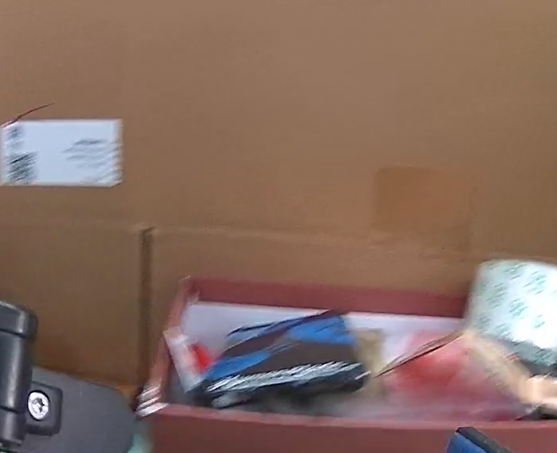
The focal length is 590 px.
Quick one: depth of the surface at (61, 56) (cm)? 33 cm
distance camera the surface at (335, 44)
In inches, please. 13 in
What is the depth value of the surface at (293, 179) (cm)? 35 cm
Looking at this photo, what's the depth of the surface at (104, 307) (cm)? 36 cm
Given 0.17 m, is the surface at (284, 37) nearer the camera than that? no
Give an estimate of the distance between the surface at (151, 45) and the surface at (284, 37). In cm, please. 8 cm
